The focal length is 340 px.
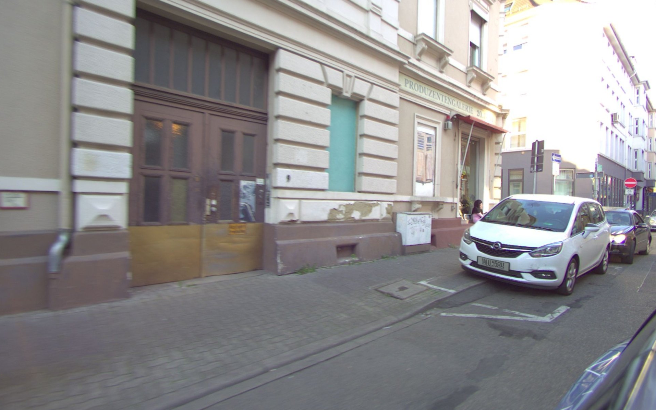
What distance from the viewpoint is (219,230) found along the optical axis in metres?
5.72

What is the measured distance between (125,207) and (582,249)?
736 cm

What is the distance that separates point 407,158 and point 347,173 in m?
2.19

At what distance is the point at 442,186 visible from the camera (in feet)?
33.5

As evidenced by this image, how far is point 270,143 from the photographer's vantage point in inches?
243

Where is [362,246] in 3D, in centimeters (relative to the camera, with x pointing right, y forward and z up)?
(76, 741, -88)

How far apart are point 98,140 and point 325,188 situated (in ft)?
12.8

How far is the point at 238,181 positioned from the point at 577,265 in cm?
600

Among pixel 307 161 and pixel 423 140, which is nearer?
pixel 307 161

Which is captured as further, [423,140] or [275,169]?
[423,140]

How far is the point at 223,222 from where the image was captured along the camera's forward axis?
577 centimetres

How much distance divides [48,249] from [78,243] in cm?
32

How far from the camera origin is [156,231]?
505cm

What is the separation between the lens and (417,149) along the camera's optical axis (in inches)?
371

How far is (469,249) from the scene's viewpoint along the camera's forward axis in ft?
20.8

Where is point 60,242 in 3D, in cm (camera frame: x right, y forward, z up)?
(-321, 404, -43)

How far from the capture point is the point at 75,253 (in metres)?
4.09

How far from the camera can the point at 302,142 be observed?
21.0 ft

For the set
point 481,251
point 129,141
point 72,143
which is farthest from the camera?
point 481,251

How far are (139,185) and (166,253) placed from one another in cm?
105

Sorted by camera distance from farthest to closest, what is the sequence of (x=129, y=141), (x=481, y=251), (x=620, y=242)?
(x=620, y=242) → (x=481, y=251) → (x=129, y=141)

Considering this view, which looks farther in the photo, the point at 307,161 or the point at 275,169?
the point at 307,161

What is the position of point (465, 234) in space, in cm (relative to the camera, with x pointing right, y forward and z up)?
(264, 657, -54)
